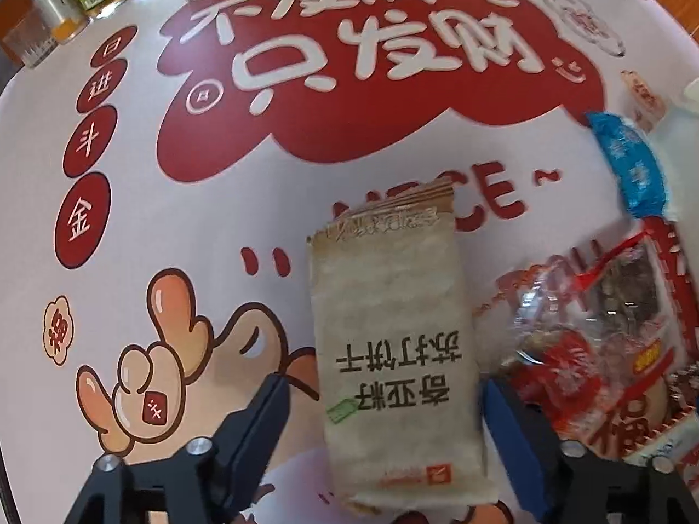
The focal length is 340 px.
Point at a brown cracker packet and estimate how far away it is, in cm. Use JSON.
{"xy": [397, 368], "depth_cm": 11.8}
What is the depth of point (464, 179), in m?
0.155
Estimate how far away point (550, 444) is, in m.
0.070
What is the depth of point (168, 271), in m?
0.137
